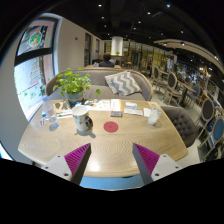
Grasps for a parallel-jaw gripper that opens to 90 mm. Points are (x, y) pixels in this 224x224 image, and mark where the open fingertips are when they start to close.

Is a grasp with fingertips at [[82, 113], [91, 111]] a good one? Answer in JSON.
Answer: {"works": true}

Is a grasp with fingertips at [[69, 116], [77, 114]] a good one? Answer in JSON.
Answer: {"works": true}

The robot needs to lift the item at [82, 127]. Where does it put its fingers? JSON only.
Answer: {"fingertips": [[73, 120], [90, 115]]}

